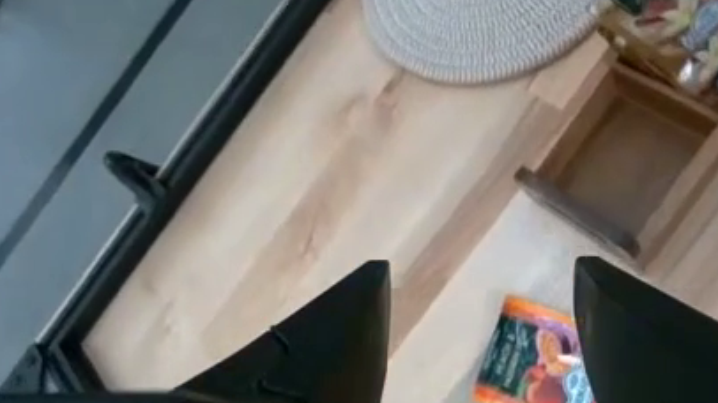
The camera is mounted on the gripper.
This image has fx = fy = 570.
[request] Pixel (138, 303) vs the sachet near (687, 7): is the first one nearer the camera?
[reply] no
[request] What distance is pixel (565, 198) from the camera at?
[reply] 27.1 cm, roughly.
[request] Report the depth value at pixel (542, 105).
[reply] About 35.6 cm.
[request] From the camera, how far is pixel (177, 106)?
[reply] I'd estimate 179.2 cm.
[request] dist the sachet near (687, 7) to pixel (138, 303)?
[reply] About 44.0 cm apart.
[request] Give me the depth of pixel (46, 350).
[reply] Looks like 49.2 cm.
